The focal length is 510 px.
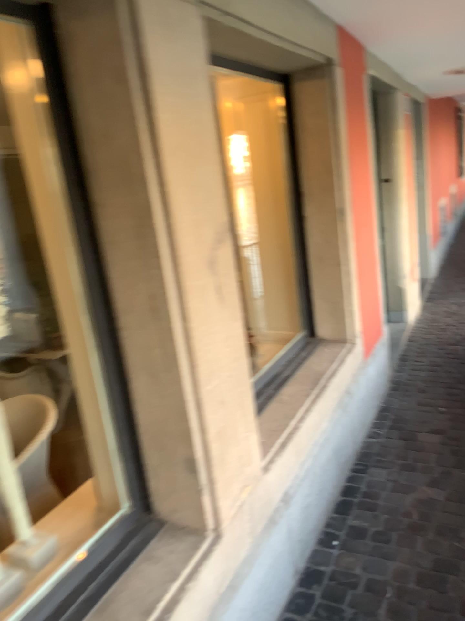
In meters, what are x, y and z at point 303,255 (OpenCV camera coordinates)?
(0.37, -0.28, 2.70)

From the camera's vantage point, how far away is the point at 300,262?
9.02ft

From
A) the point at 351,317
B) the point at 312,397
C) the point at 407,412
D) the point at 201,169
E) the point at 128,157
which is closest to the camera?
the point at 128,157

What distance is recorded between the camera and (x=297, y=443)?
1981mm

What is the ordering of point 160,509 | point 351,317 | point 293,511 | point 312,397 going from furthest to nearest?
1. point 351,317
2. point 312,397
3. point 293,511
4. point 160,509

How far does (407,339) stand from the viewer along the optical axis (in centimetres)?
418

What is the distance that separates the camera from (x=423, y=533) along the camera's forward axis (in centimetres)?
201

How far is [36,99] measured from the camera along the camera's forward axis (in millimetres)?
1235

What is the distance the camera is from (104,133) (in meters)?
1.19

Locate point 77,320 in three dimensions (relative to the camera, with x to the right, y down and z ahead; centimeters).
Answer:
(-42, 3, 138)

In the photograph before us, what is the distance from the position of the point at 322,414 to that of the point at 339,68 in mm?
1717

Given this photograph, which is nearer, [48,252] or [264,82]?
[48,252]

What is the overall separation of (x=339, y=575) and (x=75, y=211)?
155 centimetres

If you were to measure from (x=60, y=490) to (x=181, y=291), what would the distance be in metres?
2.22

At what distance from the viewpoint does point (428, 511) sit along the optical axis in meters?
2.13

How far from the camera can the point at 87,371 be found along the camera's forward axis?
1.45m

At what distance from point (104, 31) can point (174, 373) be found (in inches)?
31.5

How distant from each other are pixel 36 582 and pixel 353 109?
2633 mm

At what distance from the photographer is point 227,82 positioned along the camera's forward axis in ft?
8.44

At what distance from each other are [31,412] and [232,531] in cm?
186

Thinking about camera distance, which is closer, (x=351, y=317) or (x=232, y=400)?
(x=232, y=400)

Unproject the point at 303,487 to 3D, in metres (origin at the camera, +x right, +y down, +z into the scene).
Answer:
(0.27, 0.69, 1.99)
